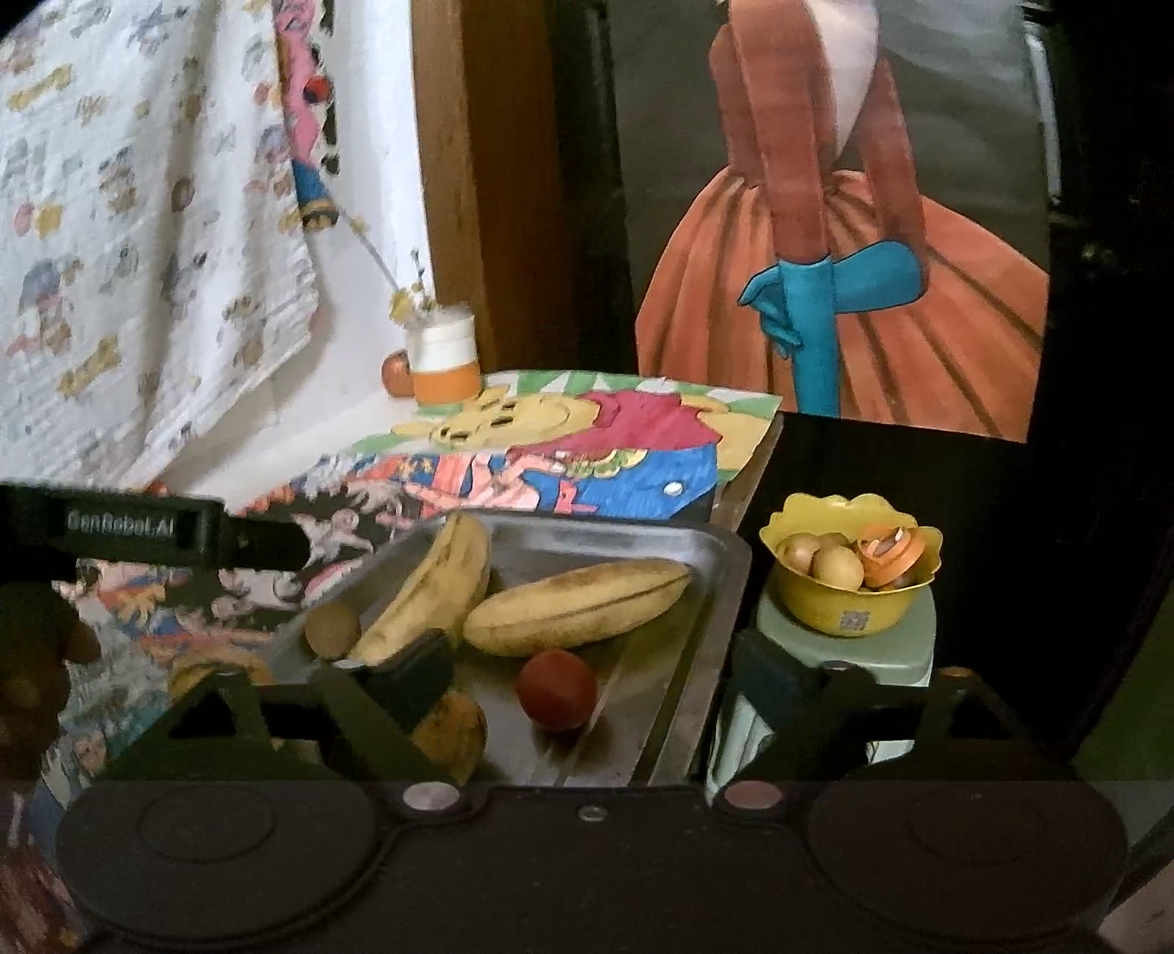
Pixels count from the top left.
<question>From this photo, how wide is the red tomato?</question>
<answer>0.03 meters</answer>
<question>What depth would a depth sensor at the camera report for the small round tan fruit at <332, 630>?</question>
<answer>0.23 meters</answer>
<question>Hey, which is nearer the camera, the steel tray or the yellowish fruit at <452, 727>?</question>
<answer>the yellowish fruit</answer>
